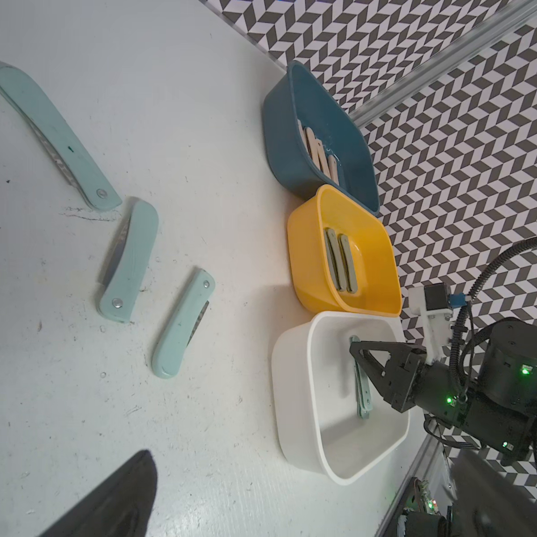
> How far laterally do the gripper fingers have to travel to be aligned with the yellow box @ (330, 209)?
Right: 6.1 cm.
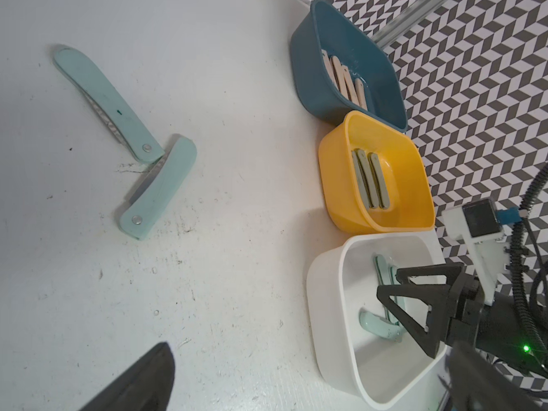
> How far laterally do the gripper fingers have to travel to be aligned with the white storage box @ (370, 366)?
Right: 9.3 cm.
